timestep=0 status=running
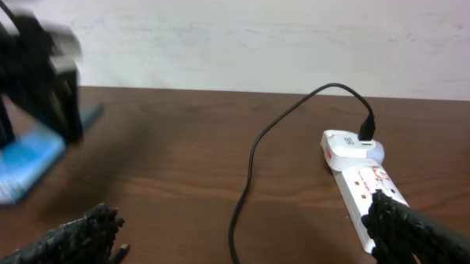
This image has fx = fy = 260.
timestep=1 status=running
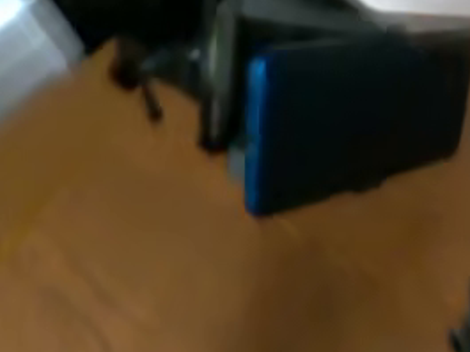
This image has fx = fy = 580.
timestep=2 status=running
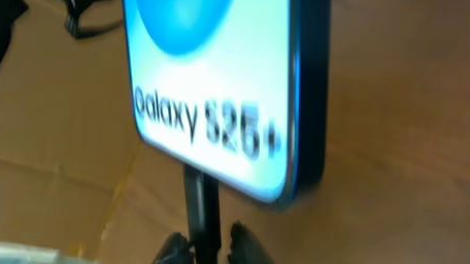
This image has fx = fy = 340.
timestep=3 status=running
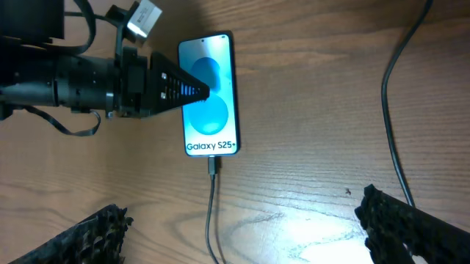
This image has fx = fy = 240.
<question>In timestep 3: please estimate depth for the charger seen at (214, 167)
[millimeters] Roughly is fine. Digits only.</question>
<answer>323</answer>
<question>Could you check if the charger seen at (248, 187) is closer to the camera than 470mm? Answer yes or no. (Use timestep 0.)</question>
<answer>Yes.</answer>
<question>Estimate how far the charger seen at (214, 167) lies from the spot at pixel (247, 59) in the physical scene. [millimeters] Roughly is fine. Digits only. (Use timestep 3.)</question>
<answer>149</answer>
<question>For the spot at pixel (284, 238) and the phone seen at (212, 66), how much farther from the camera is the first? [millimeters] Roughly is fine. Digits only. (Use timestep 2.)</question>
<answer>398</answer>
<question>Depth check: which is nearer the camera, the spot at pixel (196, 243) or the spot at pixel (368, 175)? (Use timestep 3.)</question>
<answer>spot at pixel (368, 175)</answer>
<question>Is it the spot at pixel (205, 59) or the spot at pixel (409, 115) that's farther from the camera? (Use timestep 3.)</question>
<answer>spot at pixel (205, 59)</answer>
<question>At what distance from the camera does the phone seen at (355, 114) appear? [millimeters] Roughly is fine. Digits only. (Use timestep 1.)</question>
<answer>284</answer>
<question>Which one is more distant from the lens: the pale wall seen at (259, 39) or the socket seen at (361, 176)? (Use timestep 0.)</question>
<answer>pale wall</answer>
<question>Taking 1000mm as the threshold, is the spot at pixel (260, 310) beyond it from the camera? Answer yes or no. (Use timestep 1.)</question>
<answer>No.</answer>
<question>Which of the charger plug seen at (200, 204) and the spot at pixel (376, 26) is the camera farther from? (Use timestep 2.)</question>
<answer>spot at pixel (376, 26)</answer>
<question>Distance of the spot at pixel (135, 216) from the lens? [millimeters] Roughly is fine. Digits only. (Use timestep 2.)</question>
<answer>790</answer>
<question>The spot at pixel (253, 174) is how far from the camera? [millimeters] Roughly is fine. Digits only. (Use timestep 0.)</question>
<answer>369</answer>
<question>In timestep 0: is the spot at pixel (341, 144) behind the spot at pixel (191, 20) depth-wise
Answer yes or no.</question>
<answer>No.</answer>
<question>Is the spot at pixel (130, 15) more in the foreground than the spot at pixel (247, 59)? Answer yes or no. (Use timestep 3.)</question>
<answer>Yes.</answer>
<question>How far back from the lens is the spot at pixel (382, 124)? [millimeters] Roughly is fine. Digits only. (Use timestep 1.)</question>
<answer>297</answer>
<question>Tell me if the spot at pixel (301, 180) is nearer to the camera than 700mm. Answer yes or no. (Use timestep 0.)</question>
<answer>Yes.</answer>
